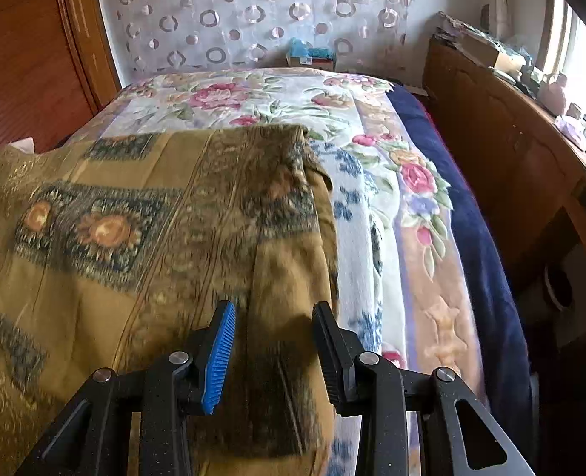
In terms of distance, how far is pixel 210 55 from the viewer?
1504mm

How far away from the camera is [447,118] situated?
1.338 metres

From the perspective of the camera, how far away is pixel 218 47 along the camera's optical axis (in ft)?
4.791

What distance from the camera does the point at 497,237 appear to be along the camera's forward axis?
3.202 feet

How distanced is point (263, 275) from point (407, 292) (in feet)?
1.417

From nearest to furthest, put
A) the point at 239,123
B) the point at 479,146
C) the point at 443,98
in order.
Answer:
the point at 239,123
the point at 479,146
the point at 443,98

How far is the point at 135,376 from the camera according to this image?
2.48 inches

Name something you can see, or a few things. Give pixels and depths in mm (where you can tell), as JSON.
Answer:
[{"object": "wooden sideboard", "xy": [510, 144]}, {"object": "floral blanket", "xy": [275, 97], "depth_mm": 965}, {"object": "navy sheet", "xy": [484, 250], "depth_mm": 571}, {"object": "white-and-blue towel", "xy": [354, 208], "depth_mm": 223}]

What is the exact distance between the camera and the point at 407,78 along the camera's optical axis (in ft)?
5.231

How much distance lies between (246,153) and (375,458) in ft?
0.765

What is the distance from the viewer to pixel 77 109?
2.562 feet

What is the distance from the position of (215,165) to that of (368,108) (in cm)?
90.6

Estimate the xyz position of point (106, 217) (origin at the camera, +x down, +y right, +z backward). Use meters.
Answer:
(-0.019, -0.165, -0.191)

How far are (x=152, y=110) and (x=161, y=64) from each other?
1.049m

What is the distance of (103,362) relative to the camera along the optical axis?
0.123 meters

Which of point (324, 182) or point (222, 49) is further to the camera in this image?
point (222, 49)

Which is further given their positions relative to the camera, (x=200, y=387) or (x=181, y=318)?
(x=181, y=318)

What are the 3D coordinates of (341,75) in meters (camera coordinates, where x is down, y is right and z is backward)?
(-0.822, 0.260, -1.137)
